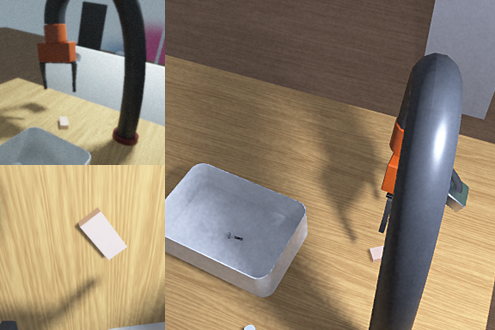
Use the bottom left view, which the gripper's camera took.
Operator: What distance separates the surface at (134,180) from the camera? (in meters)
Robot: Measured from the camera, the surface at (134,180) is 0.209 m away.
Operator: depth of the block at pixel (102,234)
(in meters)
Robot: Relative to the camera, the block at pixel (102,234) sits at a depth of 0.217 m.
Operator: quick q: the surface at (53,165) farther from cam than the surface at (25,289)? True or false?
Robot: False
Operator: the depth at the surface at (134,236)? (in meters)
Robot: The camera sees the surface at (134,236) at a depth of 0.242 m.
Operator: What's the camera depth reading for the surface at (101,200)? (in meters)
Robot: Along the camera's viewing axis, the surface at (101,200) is 0.216 m out.
